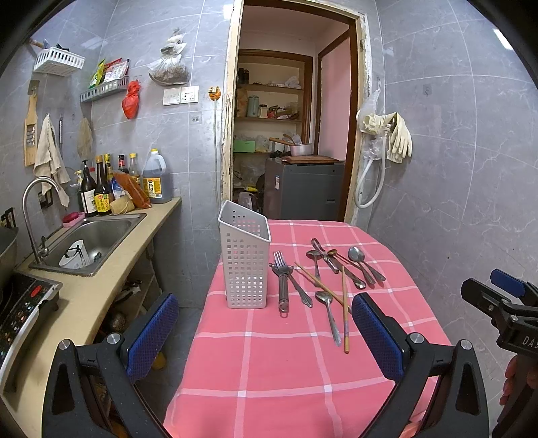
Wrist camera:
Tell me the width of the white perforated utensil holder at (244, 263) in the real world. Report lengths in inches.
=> 2.8 inches
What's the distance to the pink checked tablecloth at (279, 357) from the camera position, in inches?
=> It's 10.0 inches away.
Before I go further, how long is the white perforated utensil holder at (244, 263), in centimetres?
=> Maybe 19.2 centimetres.
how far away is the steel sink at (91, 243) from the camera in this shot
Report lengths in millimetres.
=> Close to 657 millimetres.
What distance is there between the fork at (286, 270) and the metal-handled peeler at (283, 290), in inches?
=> Around 3.5 inches, point to point.
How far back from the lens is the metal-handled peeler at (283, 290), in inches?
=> 15.3 inches.
